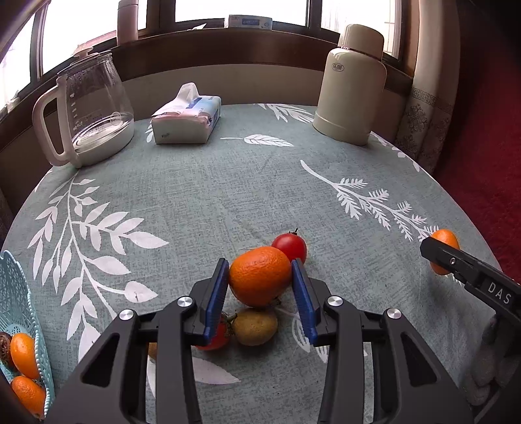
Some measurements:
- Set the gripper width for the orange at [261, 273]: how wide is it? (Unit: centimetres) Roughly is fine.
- 4 cm.
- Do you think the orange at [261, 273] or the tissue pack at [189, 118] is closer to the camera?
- The orange.
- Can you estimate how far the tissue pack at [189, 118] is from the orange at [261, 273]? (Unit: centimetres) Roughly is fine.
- 25 cm.
